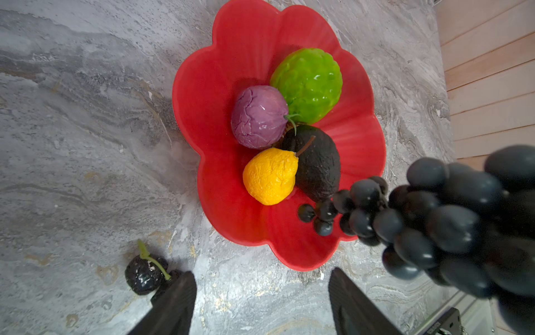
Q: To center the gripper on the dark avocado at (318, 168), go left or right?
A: right
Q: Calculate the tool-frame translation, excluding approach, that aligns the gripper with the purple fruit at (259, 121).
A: left by 0.1 cm; up by 5.1 cm
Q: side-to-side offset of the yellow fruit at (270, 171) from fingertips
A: right by 0.9 cm
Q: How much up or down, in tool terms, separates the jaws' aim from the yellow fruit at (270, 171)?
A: up by 1.2 cm
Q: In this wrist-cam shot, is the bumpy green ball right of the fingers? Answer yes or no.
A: yes
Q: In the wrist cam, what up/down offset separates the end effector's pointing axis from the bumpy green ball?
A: up by 8.4 cm
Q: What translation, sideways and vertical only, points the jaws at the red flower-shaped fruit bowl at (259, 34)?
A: left by 0.0 cm; up by 12.0 cm
